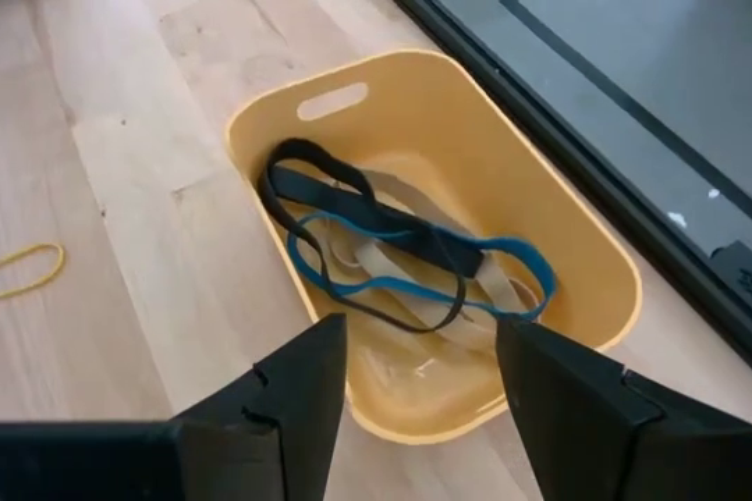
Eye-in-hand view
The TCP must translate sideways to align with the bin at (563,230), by 8.5 cm to the right.
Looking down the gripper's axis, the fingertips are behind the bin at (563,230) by 12.7 cm.
